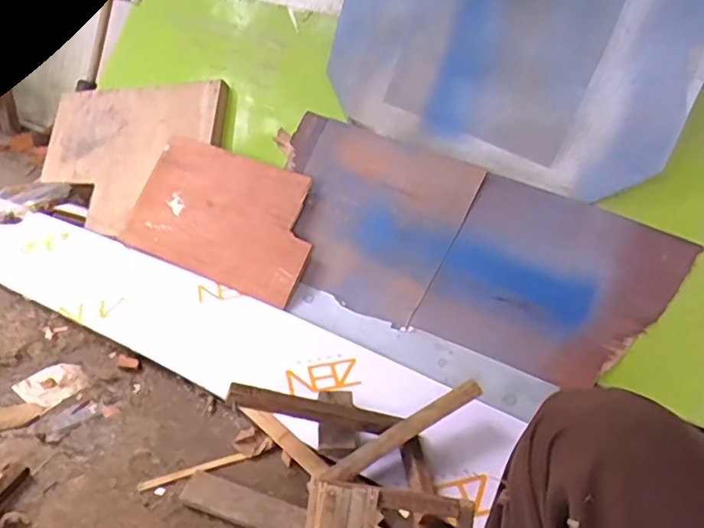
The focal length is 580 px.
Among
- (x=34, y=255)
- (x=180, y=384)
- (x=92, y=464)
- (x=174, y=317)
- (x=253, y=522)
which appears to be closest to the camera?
(x=253, y=522)

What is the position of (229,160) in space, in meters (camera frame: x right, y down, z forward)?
(-0.285, -0.242, 1.366)

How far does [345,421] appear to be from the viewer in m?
0.969

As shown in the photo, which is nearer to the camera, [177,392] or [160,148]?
[177,392]

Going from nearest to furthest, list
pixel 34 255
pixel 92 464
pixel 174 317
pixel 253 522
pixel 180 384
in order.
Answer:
1. pixel 253 522
2. pixel 92 464
3. pixel 180 384
4. pixel 174 317
5. pixel 34 255

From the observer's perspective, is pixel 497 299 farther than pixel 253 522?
Yes

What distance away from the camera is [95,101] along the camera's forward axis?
5.230 ft

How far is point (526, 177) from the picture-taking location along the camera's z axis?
48.70 inches

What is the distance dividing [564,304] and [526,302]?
0.233 ft

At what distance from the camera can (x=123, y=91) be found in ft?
5.172

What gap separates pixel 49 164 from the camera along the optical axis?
1624 millimetres

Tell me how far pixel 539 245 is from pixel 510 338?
0.213 metres

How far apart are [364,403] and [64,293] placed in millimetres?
697

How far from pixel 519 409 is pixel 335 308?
42.4cm

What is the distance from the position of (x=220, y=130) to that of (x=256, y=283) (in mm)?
430

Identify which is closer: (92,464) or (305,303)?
(92,464)

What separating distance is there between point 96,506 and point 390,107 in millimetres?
945

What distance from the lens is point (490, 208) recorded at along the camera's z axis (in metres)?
1.242

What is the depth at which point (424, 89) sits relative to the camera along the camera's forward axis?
1.216 meters

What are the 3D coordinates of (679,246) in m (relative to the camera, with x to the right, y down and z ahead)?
(0.655, -0.034, 1.171)

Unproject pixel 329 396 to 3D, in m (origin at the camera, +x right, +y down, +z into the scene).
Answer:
(-0.040, 0.236, 1.042)

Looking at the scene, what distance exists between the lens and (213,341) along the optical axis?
1.223 m

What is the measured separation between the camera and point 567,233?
47.52 inches
